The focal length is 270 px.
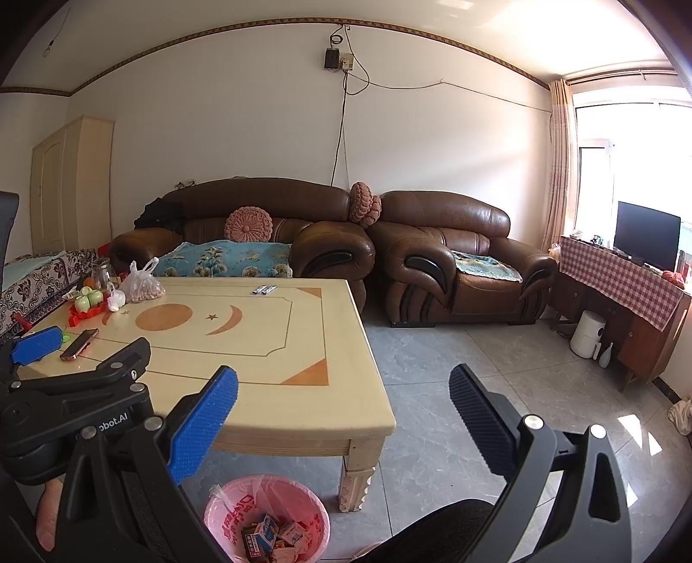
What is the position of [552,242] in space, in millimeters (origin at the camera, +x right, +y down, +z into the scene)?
(2316, -553, 2215)

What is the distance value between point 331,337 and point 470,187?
233.4 cm

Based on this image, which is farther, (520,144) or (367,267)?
(520,144)

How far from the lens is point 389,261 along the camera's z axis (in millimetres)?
1566

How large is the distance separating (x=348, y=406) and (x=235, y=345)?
33.3 cm

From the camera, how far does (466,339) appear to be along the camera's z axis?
1614 mm

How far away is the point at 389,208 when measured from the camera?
6.834 feet

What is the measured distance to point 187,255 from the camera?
1.51 metres

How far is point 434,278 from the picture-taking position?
5.272ft

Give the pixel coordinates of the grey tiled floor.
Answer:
[425,400]

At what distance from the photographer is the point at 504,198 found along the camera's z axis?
7.605 feet

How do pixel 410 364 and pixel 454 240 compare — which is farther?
pixel 454 240

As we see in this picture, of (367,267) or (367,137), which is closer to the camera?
(367,267)

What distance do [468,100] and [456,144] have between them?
0.57m

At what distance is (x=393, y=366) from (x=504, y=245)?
157.2 cm

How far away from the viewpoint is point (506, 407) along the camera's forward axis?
3.41 inches

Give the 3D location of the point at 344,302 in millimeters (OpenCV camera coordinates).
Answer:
(8, 36, 920)

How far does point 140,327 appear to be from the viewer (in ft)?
2.08
